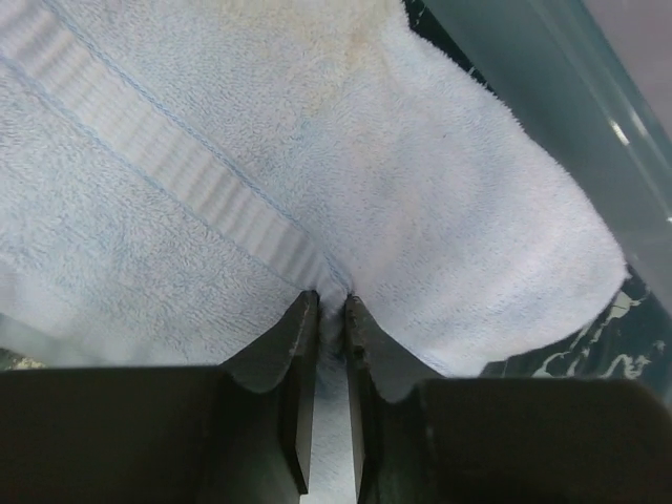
### How far is pixel column 253, row 170 from where the picture was taken? In cm, please.
14.4 centimetres

### How far do you reckon pixel column 185, row 473 is from pixel column 227, row 315? In cm, please.
11.9 centimetres

### I'm wondering how far pixel column 606, row 155 is from pixel column 454, row 300. In cm, please.
9.6 centimetres

### What's the range from the camera to pixel column 454, row 300? In cm, please.
17.0 centimetres

### What is the distance between the camera and pixel column 603, row 102? In cm, please.
16.8 centimetres

### Work out which of pixel column 227, row 315 and pixel column 606, row 155 is closer to the camera.
pixel column 227, row 315

### At what distance from the camera does pixel column 185, row 473 appear? In cm, please.
3.0 centimetres

